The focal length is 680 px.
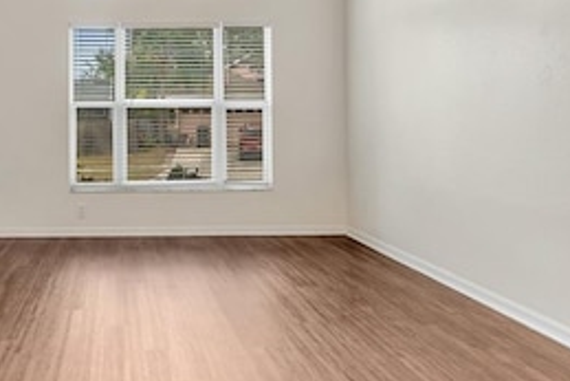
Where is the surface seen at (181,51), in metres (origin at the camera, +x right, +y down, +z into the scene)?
(-0.99, -1.33, 6.35)

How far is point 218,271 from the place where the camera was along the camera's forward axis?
499cm

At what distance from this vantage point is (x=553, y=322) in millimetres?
3761

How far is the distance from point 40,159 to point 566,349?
14.3 ft

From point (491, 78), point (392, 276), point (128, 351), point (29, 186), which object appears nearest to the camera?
point (128, 351)

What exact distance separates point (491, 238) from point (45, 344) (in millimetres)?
2576

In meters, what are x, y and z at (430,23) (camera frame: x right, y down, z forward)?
(0.96, -1.17, 4.91)

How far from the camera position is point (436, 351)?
347 cm

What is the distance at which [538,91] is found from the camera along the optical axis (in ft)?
12.5

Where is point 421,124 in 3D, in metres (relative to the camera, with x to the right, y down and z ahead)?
(0.92, -0.49, 5.13)

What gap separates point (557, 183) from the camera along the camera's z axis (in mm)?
3690

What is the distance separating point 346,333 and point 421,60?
2259 mm

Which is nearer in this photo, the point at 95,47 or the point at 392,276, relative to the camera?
the point at 392,276

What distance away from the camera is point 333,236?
6596 mm

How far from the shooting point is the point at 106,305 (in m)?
3.96

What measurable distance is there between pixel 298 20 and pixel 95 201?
8.34 ft

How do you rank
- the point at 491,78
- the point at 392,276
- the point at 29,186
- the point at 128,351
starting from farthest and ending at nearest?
the point at 29,186 > the point at 392,276 > the point at 491,78 > the point at 128,351

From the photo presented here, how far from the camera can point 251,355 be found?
3.25 m

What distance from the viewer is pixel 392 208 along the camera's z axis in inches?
225

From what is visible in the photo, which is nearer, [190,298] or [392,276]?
[190,298]

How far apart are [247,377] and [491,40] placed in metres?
2.45

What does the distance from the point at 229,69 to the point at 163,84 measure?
2.12 ft
